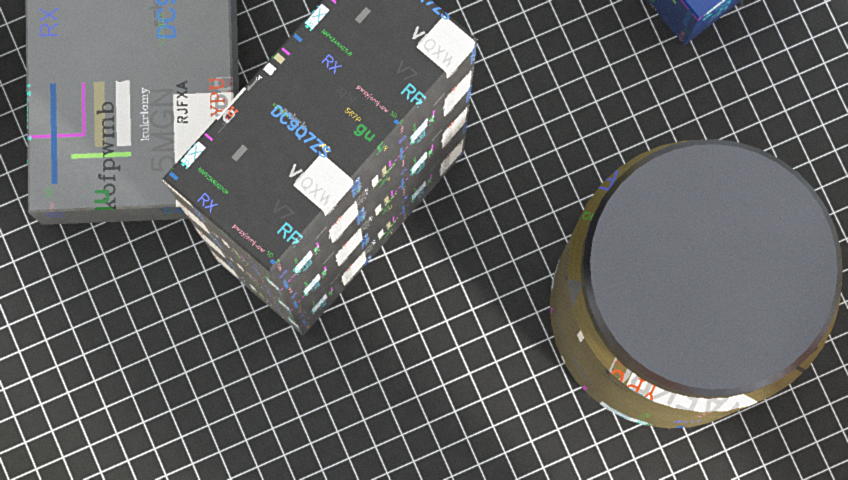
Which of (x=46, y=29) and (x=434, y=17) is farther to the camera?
(x=46, y=29)

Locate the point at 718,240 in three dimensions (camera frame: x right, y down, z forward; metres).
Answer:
(0.091, 0.000, 0.645)

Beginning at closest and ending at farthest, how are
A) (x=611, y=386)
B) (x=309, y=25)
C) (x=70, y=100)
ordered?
(x=309, y=25), (x=611, y=386), (x=70, y=100)

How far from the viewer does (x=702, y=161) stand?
2.129 feet

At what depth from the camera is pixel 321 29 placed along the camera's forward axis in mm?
594

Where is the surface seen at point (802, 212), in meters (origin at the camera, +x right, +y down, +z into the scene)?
(0.117, -0.008, 0.647)

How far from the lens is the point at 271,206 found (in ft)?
1.923

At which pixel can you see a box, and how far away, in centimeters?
(329, 149), 58.9 centimeters

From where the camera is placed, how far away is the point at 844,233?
76.2 centimetres

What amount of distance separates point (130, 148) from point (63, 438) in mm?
107

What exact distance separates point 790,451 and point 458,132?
16.9 cm

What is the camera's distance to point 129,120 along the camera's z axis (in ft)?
2.421

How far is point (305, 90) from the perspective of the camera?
0.591 metres

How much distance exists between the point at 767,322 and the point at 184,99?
22.6 cm

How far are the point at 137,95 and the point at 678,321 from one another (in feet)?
0.715

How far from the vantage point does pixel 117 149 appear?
0.737m

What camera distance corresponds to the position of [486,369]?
2.476ft

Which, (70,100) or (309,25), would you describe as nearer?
(309,25)
